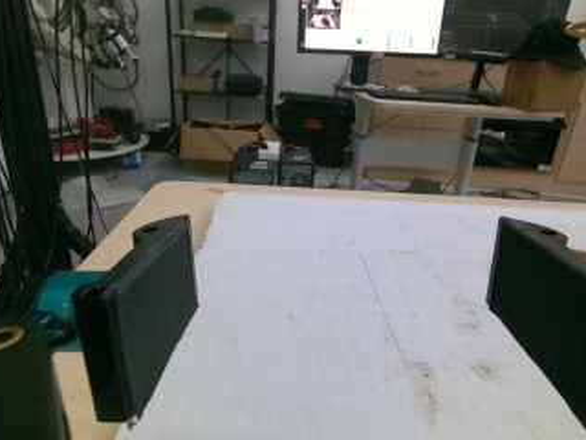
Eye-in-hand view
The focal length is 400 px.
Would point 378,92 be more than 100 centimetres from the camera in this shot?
yep
